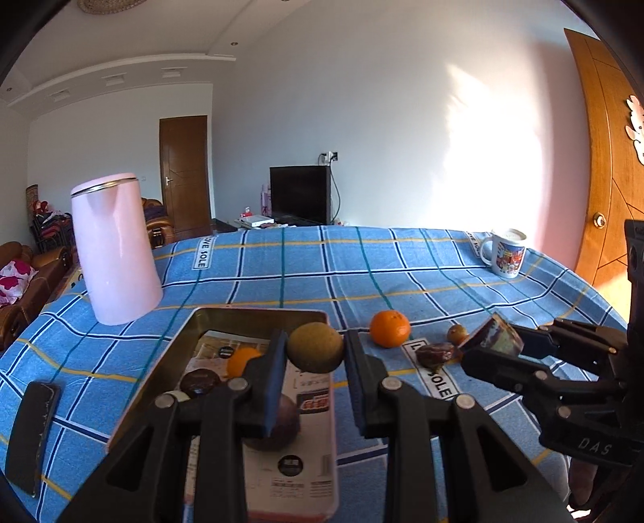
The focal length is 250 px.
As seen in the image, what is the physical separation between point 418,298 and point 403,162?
48.29 inches

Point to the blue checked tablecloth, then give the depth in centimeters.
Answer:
(322, 262), 44.9 centimeters

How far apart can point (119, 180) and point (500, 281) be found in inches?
27.56

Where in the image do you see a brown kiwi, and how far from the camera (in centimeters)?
(315, 346), 10.7 centimeters

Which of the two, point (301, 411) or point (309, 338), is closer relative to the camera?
point (309, 338)

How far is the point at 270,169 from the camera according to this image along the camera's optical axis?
206.2cm

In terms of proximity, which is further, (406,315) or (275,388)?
(406,315)

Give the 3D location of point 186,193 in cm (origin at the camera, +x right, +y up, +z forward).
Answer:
(-223.6, 142.4, 371.1)

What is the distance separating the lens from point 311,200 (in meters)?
1.77

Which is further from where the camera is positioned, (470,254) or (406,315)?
(470,254)

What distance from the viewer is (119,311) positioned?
0.28 metres

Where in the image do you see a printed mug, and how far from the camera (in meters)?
(504, 257), 0.418 meters

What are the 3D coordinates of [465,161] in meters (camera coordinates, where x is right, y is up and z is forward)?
(0.781, 0.594, 1.004)

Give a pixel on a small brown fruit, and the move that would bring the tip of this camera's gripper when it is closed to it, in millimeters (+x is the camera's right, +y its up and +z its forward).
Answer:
(457,332), offset (167, -33, 119)

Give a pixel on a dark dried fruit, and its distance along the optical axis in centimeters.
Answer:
(436, 354), 21.4 centimeters

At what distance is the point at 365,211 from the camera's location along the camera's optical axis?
1.63 m

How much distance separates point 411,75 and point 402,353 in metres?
1.54

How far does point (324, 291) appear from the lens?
0.39 meters

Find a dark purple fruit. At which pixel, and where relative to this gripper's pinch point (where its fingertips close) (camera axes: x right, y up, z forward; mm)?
(278, 434), offset (-24, -68, 4)

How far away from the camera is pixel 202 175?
3.79m

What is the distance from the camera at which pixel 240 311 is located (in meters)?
0.26

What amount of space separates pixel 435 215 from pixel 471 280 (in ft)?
3.21

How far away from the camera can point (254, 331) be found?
10.60 inches
